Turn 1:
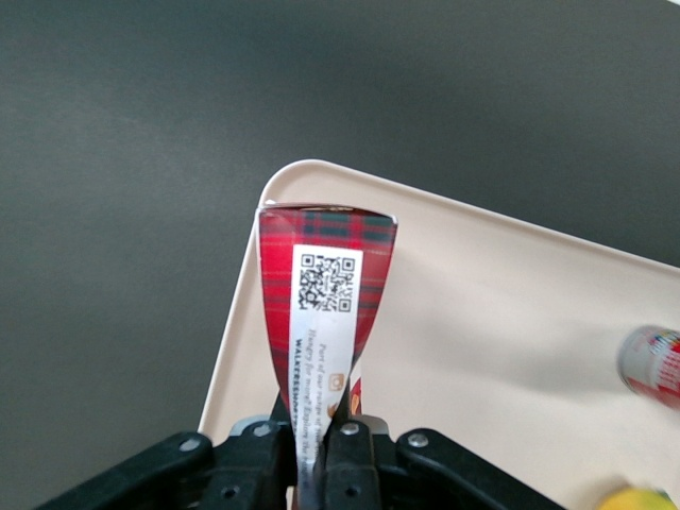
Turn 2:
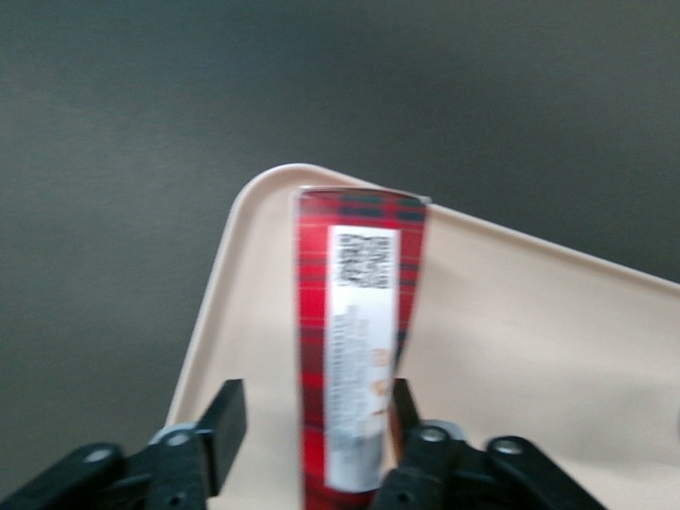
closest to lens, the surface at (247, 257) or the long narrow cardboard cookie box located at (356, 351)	The long narrow cardboard cookie box located at (356, 351)
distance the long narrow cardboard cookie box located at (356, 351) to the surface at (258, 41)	18.4 centimeters
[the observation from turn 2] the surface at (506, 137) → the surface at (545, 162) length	2.7 centimeters
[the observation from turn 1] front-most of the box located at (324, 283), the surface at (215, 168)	The box located at (324, 283)
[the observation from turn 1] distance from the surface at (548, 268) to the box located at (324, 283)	23.8 centimeters
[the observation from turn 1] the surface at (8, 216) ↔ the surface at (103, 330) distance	9.5 centimeters
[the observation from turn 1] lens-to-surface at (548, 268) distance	29.4 centimeters
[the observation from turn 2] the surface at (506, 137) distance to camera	23.3 centimeters
